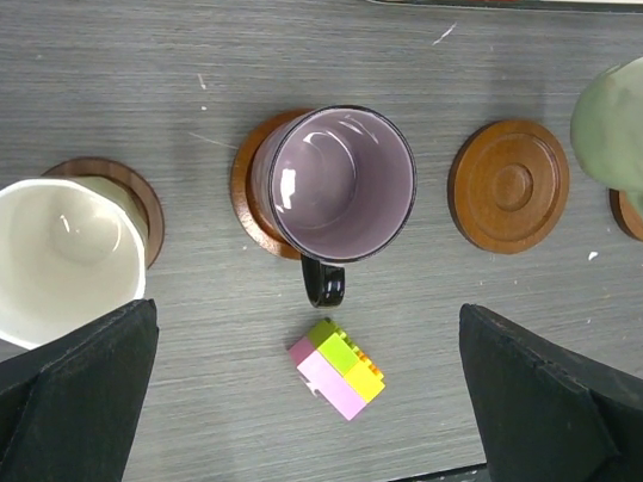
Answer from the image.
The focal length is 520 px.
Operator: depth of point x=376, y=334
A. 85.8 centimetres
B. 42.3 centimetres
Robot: B
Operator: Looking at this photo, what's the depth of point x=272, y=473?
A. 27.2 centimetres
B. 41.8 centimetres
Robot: B
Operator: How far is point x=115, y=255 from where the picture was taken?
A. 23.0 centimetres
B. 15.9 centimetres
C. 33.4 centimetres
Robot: C
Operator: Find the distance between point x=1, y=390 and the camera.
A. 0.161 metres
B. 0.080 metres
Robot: B
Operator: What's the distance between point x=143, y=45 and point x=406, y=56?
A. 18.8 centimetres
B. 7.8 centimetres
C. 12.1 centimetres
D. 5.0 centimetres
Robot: A
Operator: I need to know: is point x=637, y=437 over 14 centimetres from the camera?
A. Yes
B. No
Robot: B
